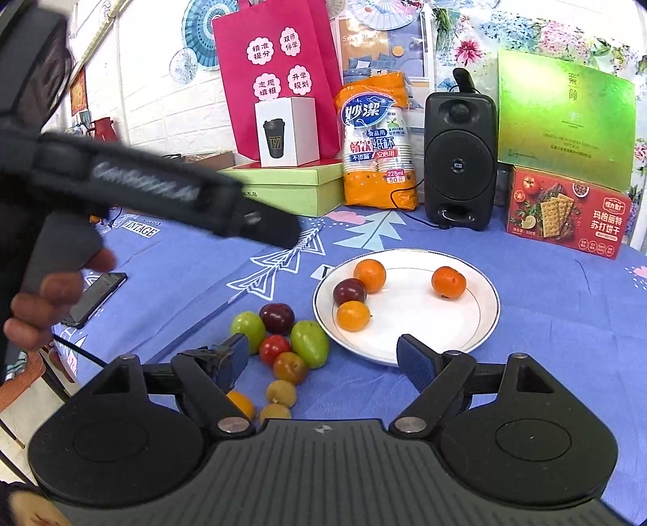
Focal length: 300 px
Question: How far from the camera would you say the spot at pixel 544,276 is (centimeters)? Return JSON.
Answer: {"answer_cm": 33.2}

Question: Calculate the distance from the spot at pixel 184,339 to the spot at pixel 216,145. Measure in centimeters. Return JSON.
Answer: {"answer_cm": 69.1}

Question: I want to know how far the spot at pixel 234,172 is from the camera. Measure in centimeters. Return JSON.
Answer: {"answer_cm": 61.4}

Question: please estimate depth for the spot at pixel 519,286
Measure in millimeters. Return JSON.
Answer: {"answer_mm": 326}

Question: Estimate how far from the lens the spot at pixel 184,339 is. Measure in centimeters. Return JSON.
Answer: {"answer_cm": 30.5}

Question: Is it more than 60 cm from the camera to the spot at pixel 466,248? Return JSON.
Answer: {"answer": false}

